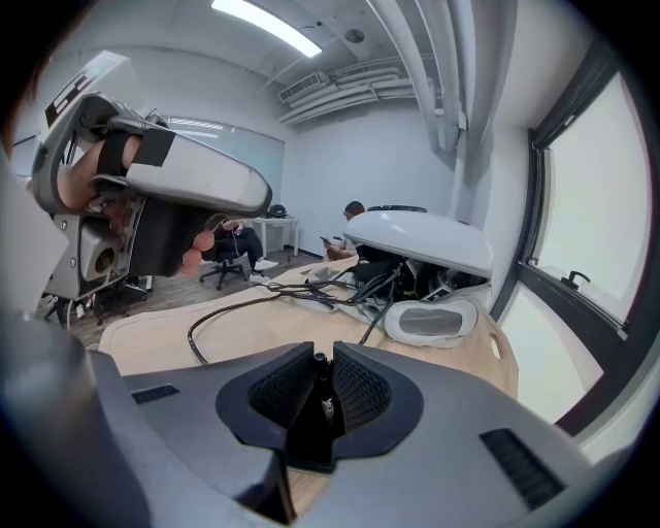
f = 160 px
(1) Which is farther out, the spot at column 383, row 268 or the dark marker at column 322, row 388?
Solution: spot at column 383, row 268
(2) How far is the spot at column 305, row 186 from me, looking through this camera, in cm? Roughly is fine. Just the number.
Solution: 272
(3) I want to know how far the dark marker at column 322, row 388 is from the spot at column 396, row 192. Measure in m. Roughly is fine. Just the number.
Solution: 2.33
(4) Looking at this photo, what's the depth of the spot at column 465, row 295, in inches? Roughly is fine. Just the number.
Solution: 9
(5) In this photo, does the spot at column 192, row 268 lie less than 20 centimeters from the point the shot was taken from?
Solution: Yep.
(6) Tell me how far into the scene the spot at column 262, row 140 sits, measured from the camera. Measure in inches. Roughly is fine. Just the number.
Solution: 91
